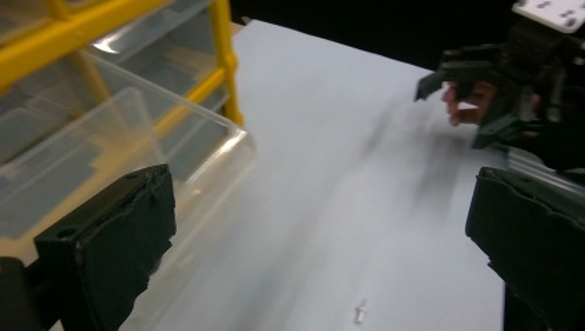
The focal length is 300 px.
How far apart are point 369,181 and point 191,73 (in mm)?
237

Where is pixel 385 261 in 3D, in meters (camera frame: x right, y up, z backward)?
(0.096, -0.099, -0.310)

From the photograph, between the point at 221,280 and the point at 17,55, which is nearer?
the point at 17,55

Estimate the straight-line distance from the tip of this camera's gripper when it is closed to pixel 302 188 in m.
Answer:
0.248

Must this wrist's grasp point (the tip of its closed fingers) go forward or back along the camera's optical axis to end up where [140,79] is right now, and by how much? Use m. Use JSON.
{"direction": "forward", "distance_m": 0.042}

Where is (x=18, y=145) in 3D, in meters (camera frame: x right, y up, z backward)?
(-0.153, 0.011, -0.166)

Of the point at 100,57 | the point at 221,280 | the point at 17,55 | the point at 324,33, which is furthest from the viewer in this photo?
the point at 324,33

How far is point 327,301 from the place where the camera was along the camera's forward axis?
282 millimetres

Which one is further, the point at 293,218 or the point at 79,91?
the point at 293,218

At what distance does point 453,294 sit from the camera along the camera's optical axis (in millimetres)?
293

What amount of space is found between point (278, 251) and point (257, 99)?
24.2 centimetres

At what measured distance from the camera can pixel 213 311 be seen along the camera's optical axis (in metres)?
0.271

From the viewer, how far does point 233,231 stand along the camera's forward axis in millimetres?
321

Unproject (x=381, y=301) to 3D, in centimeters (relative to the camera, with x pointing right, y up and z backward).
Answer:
(8.5, -12.9, -28.5)

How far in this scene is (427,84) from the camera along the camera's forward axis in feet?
1.060

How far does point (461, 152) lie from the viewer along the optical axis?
0.415 meters

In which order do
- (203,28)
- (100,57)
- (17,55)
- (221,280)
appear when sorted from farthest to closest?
(221,280)
(203,28)
(100,57)
(17,55)

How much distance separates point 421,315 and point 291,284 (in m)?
0.125

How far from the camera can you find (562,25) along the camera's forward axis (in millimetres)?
256

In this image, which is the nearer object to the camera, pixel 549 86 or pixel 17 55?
pixel 17 55

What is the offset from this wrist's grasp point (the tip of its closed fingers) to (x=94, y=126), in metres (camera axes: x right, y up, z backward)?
(-0.109, 0.027, -0.036)

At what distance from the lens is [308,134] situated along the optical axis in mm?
417

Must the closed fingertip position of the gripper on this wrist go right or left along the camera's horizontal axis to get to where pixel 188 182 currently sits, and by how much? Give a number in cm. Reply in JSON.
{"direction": "left", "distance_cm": 5.2}

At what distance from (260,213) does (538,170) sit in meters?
0.374

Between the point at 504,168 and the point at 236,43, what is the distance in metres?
0.479

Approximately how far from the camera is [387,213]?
0.347m

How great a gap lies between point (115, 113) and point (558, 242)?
0.183 m
